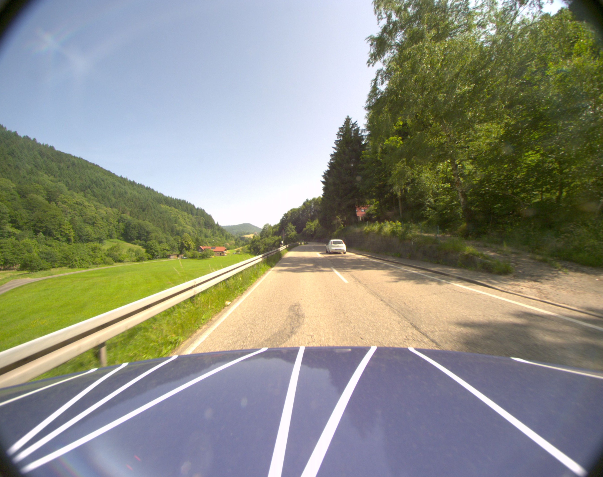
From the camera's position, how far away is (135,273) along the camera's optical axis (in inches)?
2759

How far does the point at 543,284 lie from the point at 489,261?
2.31 metres

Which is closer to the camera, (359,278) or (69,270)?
(359,278)

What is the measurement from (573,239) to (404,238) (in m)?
7.40

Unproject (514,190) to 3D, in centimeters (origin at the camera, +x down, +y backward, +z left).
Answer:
(-292, -1229, -1226)

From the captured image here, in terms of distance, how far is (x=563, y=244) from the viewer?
838cm

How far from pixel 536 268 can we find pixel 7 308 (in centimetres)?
6200

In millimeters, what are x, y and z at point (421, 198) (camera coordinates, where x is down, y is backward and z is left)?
(-4701, -23682, -13322)

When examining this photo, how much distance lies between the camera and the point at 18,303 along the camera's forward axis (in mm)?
36684

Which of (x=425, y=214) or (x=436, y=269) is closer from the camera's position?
(x=436, y=269)

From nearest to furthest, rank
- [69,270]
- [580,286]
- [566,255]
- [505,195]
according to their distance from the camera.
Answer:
[580,286]
[566,255]
[505,195]
[69,270]

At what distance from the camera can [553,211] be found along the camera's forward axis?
10795 mm

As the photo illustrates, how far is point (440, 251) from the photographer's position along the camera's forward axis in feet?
35.9

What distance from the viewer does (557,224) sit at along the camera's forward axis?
958cm

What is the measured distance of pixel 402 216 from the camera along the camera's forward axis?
2772cm

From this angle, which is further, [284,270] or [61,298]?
[61,298]

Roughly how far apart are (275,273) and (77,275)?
9389 centimetres

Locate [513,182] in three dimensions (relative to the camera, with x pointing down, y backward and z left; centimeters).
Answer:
(-342, -1238, -1234)

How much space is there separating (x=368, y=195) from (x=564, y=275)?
31.5 m

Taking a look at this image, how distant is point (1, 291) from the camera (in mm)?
46486

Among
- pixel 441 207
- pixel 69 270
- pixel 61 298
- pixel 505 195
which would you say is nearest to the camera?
pixel 505 195

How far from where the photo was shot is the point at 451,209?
18620mm

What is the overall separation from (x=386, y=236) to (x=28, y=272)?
4378 inches
